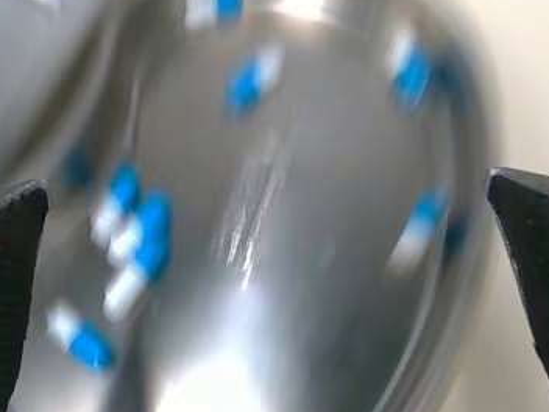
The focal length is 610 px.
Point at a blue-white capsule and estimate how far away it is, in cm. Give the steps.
Position in the image: (122, 194)
Edges: (97, 243), (135, 169)
Apparent span = √((135 − 97)² + (243 − 169)²) = 83 px
Actual span ≈ 2.4 cm
Depth = focal length × actual span ÷ apparent span = 610 × 2.4 ÷ 83 = 17.6 cm
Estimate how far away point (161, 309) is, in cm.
15.8
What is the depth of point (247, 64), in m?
0.200
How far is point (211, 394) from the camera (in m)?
0.146
